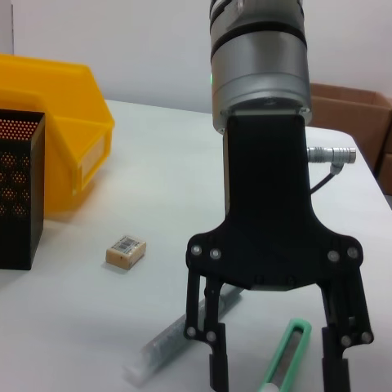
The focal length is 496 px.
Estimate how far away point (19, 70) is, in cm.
55.0
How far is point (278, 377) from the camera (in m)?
0.305
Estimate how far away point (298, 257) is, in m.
0.239
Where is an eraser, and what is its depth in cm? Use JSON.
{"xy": [126, 252], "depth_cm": 40.6}
